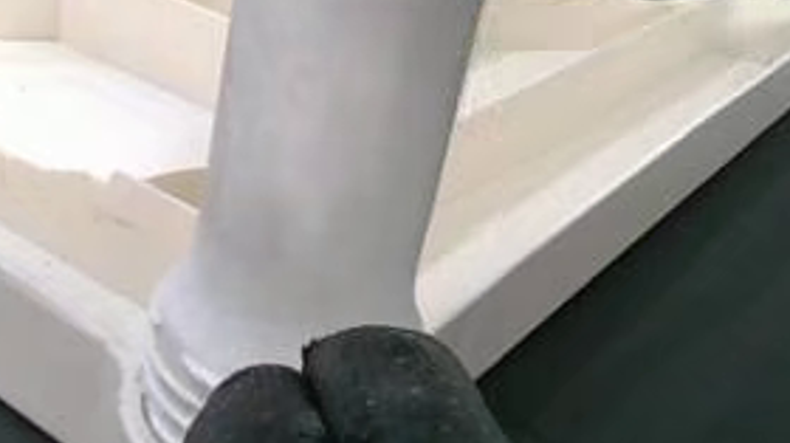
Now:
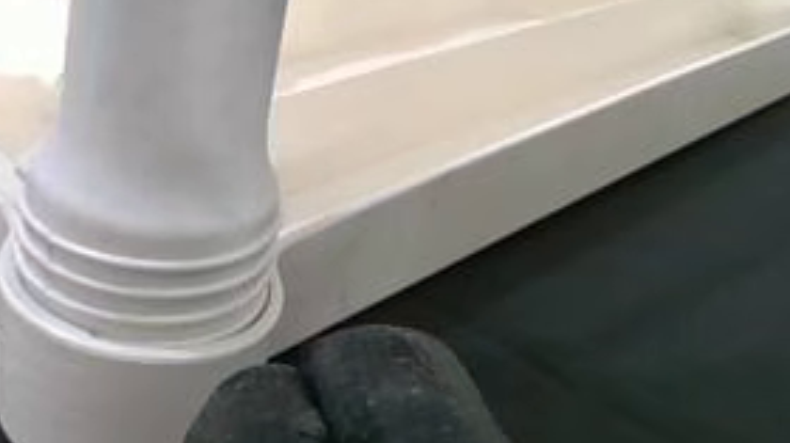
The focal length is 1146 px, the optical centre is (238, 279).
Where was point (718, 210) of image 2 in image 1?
[695, 249]
